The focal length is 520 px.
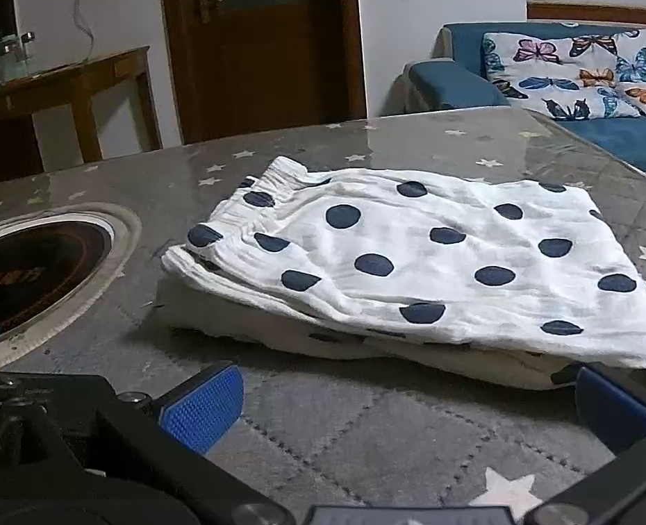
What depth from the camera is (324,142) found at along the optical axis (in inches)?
23.56

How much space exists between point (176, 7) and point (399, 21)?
3.332 ft

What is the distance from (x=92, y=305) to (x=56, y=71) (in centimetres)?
150.2

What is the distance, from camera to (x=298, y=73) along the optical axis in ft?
7.94

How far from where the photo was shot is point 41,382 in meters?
0.14

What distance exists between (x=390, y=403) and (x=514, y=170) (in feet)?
1.01

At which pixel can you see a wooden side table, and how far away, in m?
[49, 101], 1.501 m

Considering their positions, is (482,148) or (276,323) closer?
(276,323)

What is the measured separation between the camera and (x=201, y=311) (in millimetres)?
265

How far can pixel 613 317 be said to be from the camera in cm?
20.3

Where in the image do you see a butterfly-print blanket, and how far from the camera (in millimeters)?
(604, 73), 1872 millimeters

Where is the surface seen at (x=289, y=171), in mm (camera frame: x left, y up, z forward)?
(23, 60, 338)

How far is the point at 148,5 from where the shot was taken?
2.06 metres

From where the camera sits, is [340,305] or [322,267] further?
[322,267]

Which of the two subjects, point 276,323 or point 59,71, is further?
point 59,71

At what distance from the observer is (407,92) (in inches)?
82.74

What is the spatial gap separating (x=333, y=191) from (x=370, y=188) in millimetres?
24

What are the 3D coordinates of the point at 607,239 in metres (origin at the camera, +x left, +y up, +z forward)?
(-0.163, 0.013, 0.264)

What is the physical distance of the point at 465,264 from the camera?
0.863 ft
